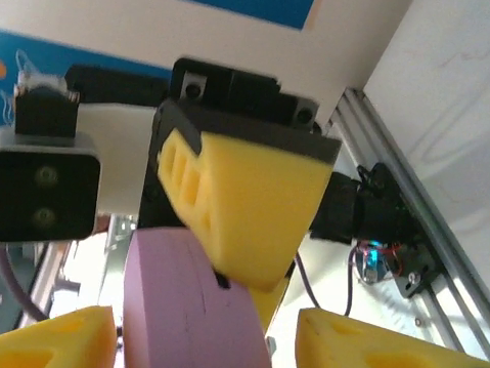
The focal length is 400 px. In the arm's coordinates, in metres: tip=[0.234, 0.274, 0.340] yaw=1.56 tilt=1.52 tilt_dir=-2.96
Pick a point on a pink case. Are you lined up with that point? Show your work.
Pink case: at (196, 354)
Spot straight below the gripper: (206, 324)
Offset right in the picture ~ 0.014 m (as if seen from straight overhead; perspective puts the point's pixel left of the landing spot)
Offset up in the picture ~ -0.016 m
Picture right, in the arm's axes = (cos(yaw), sin(yaw)) = (cos(1.56), sin(1.56)) = (0.011, 1.000)
Picture up, in the arm's axes = (-sin(yaw), cos(yaw)) = (-1.000, 0.011)
Move = offset right * picture right + offset up * picture up = 0.014 * (0.011, 1.000) + (-0.016) * (-1.000, 0.011) = (0.016, 0.014) m
Target = tip + move = (0.234, 0.274) + (0.016, 0.014) = (0.250, 0.288) m
Distance to move = sqrt(0.016**2 + 0.014**2) = 0.021 m
Lined up (within 0.02 m)? 0.021 >= 0.02, so no
